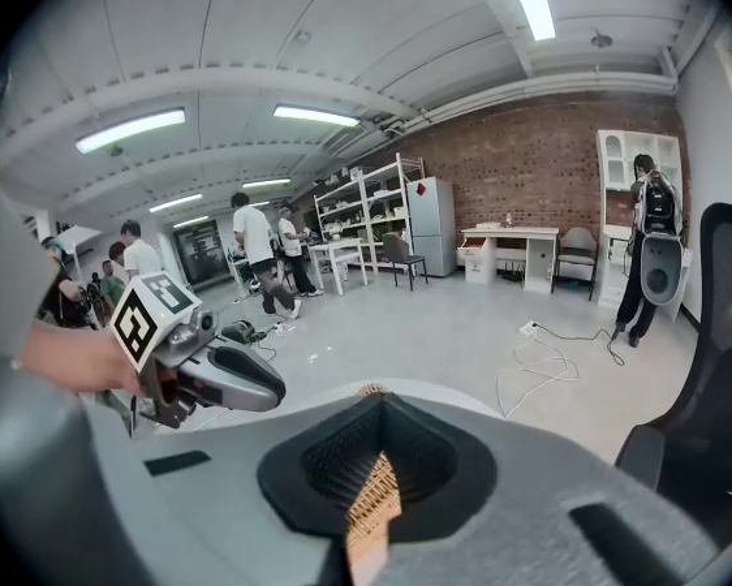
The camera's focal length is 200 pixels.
quick q: the grey fridge near x=431, y=224 under 5.6 feet from the cam? Reply YES or NO.
NO
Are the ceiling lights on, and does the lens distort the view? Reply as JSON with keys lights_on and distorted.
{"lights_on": true, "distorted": true}
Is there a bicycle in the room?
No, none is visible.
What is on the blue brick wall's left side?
The brick wall is reddish-brown, not blue, and shelves and a fridge stand toward its left.
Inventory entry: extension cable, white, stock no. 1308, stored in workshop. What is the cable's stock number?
1308
